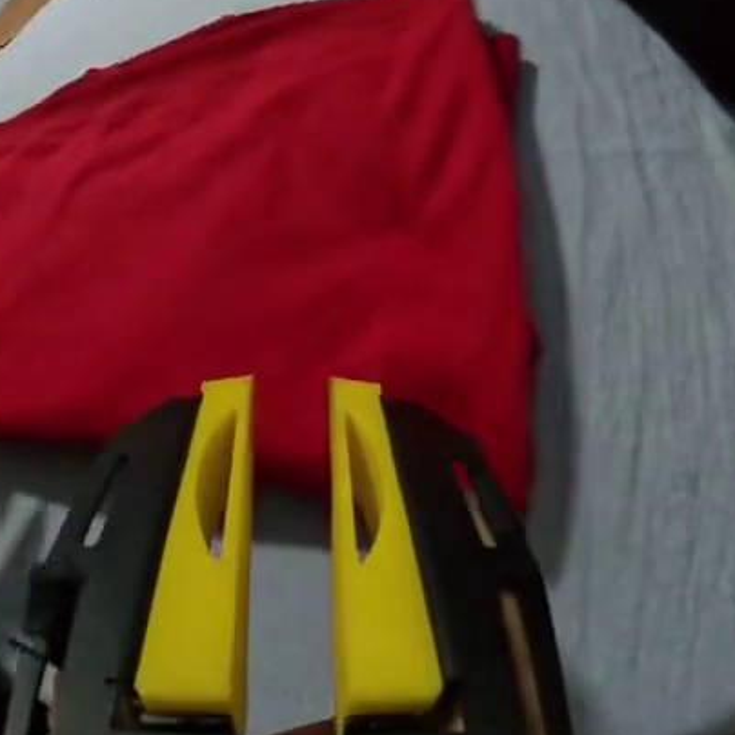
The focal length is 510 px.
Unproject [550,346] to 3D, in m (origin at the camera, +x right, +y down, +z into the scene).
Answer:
(0.075, -0.009, 0.203)

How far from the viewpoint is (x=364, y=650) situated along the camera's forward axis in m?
0.06

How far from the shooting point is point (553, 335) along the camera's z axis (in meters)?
0.20

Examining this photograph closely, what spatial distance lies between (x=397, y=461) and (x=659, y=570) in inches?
5.24

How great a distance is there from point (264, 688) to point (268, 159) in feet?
0.90

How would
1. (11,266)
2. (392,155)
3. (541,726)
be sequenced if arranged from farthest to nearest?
(11,266)
(392,155)
(541,726)

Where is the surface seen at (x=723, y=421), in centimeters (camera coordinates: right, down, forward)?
(14.1, 1.8, 17.3)

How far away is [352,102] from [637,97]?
0.16 meters

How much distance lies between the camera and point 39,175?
1.138 ft

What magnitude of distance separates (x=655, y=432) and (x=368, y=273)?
0.14 metres

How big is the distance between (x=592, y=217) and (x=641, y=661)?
0.18 meters

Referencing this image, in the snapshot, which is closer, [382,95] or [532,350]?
[532,350]

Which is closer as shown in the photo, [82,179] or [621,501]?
[621,501]

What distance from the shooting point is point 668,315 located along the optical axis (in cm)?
19.4

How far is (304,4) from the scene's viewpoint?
0.32m

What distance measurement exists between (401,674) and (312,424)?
147 mm

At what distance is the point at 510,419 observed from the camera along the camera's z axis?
0.609ft

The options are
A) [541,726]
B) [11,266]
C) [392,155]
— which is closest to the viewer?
[541,726]

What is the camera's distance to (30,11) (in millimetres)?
1381

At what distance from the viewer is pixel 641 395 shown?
186mm

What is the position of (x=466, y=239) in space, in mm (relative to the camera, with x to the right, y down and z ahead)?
(44, -57, 221)

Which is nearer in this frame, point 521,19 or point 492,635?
point 492,635

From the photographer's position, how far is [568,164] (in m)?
0.23
